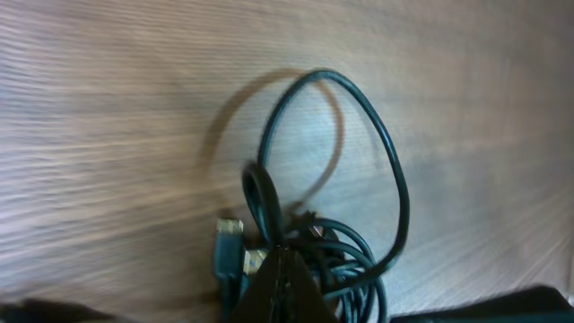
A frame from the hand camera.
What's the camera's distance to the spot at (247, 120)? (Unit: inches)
6.1 in
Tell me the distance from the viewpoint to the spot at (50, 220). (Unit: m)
0.112 m
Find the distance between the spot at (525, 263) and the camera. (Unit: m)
0.477 m
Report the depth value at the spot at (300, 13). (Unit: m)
0.166 m
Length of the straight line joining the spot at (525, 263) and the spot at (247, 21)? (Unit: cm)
58.0 cm
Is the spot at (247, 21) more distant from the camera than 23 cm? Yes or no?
No
